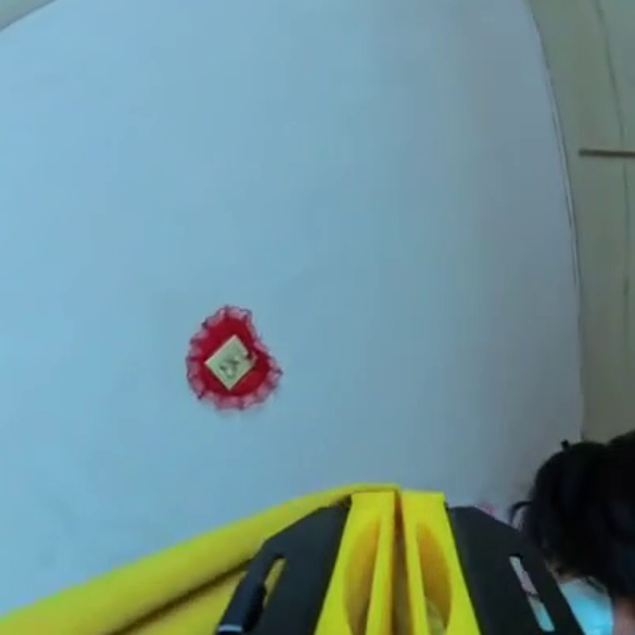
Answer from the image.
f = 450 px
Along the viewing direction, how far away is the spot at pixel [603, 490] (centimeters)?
Looks like 41.0 centimeters.

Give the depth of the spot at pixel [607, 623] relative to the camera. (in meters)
Around 0.327 meters.

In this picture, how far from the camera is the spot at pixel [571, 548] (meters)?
0.409 meters or so.

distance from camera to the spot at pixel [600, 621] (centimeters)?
The spot at pixel [600, 621] sits about 33.1 centimeters away.

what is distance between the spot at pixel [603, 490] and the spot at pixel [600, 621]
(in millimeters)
About 153 millimeters.

